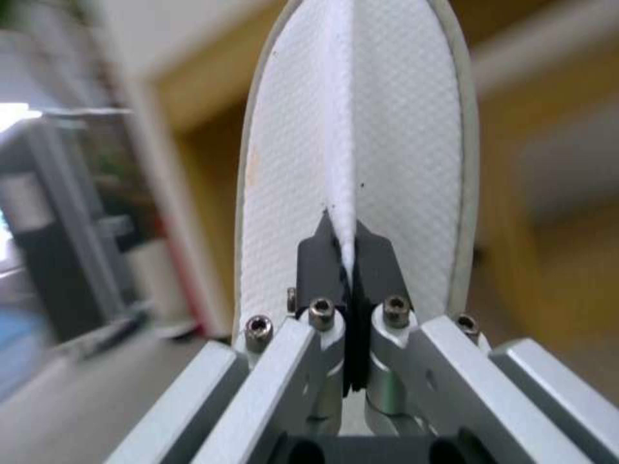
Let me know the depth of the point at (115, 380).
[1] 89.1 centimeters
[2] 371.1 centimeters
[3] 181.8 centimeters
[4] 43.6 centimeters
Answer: [3] 181.8 centimeters
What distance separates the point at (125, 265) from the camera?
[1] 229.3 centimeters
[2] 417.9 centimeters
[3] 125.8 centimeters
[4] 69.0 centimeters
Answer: [1] 229.3 centimeters
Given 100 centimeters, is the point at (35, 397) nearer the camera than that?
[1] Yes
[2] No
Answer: [2] No
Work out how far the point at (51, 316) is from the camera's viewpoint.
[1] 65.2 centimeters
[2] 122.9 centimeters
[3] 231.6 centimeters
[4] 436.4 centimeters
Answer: [3] 231.6 centimeters
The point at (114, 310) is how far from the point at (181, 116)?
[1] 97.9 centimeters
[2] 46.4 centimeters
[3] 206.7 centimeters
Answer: [3] 206.7 centimeters
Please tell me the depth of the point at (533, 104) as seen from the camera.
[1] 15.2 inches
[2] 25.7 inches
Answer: [2] 25.7 inches
